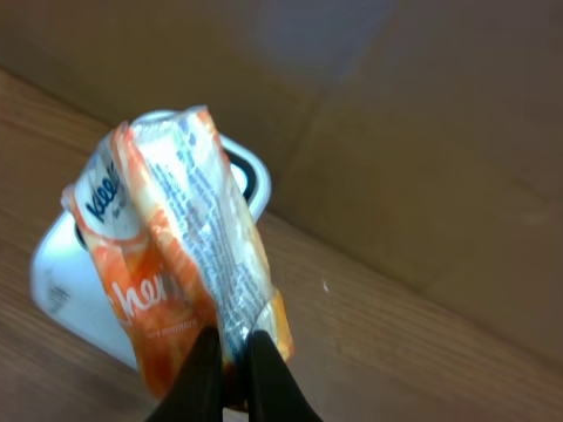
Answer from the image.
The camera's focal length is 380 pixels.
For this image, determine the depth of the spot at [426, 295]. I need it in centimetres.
~32.0 centimetres.
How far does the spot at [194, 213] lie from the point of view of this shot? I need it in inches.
~3.6 inches.
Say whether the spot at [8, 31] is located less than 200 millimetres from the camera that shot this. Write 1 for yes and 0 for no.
0
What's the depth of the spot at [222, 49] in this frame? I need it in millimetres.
~234 millimetres.
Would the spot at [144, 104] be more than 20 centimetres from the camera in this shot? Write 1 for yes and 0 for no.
1
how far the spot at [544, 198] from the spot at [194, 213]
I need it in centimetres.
~22.6 centimetres.
